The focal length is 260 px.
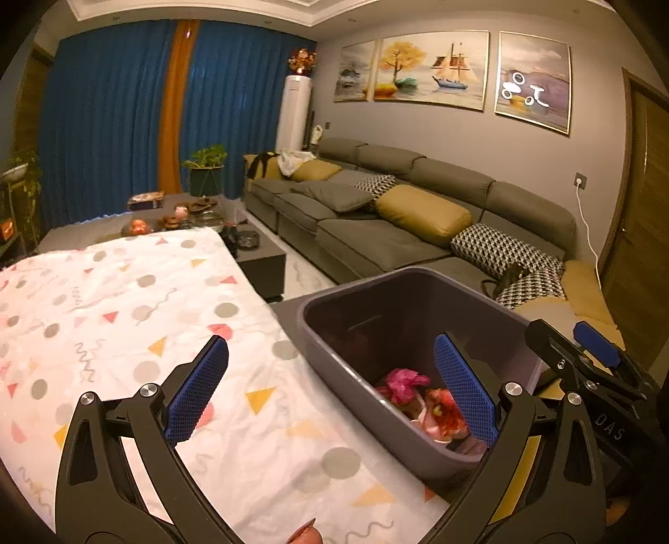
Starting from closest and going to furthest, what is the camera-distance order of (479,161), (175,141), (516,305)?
(516,305), (479,161), (175,141)

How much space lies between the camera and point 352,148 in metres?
2.306

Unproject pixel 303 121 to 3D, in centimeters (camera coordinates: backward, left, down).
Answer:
(-284.6, 35.6, -182.2)

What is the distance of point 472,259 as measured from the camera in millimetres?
1228

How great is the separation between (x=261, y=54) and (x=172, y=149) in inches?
64.43

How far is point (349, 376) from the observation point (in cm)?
17.7

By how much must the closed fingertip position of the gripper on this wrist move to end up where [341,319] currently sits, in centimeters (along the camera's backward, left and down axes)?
(-16.7, -1.2, 2.8)

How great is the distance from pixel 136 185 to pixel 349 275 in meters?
2.664

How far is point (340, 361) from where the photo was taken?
0.186 metres

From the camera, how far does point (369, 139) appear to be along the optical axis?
234.6 centimetres

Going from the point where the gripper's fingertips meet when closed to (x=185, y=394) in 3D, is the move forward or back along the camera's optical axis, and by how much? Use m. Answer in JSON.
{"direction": "back", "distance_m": 0.064}

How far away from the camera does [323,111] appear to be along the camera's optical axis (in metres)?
2.814

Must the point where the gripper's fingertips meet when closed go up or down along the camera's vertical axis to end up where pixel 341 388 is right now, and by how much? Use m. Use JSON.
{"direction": "down", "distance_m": 0.069}

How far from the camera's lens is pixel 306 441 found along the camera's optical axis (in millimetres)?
171

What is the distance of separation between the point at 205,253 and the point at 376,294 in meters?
0.304

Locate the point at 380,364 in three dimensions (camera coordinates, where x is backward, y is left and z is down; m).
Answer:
(-0.379, -0.077, 0.154)

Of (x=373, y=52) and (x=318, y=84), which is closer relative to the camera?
(x=373, y=52)

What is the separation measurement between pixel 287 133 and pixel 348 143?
3.145 feet

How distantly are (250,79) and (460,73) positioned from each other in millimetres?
2417

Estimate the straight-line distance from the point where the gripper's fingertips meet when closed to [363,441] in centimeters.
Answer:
12.4

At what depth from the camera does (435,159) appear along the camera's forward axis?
1823 mm

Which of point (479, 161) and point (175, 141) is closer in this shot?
point (479, 161)

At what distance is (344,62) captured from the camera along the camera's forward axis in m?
2.323

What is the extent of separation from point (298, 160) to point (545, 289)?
2397 millimetres

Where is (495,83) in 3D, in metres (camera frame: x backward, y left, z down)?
(-1.212, -1.203, -1.345)

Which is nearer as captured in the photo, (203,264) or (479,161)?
(203,264)

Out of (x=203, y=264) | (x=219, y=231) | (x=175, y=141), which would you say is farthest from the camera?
(x=175, y=141)
